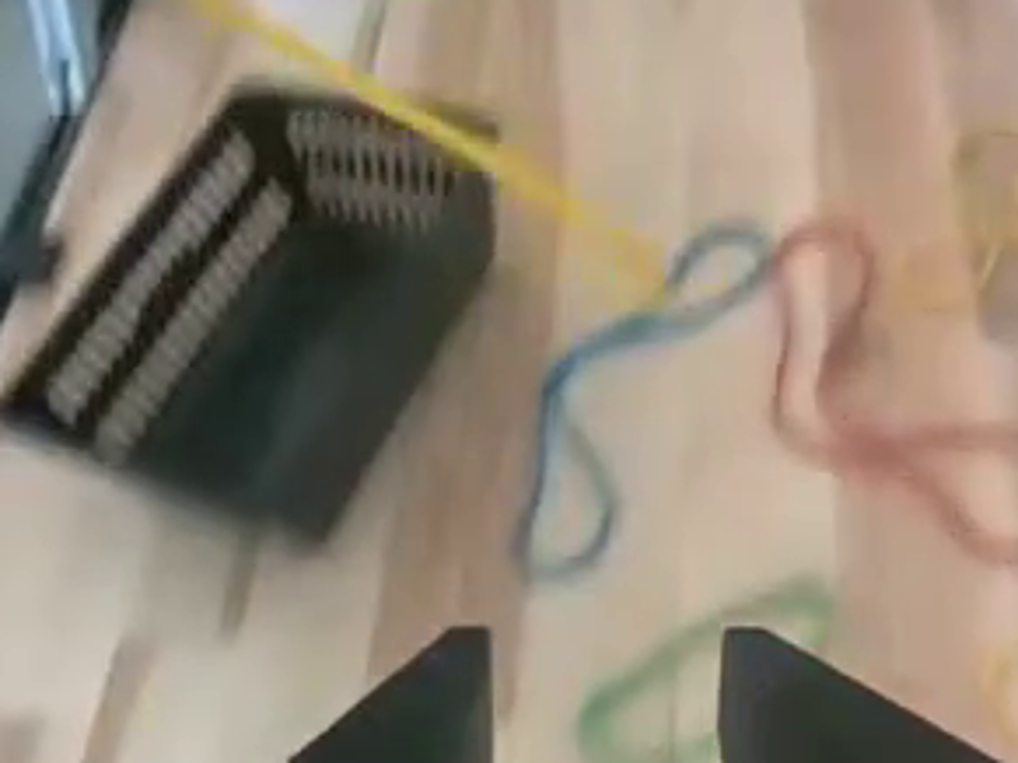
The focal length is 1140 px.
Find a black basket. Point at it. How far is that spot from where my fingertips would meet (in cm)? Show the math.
Where the fingertips would meet: pixel (614, 666), depth ≈ 10.9 cm
Black basket: pixel (229, 365), depth ≈ 40.5 cm
Forward = object depth - fingertip depth = 40.5 - 10.9 = 29.6 cm
Right of the fingertips ≈ -10.9 cm
Down from the fingertips ≈ -5.7 cm
Total distance = √(forward² + right² + down²) = √(29.6² + (-10.9)² + (-5.7)²) = 32.1 cm
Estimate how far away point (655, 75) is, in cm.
42.9
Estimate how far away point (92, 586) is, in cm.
37.3
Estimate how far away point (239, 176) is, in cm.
40.6
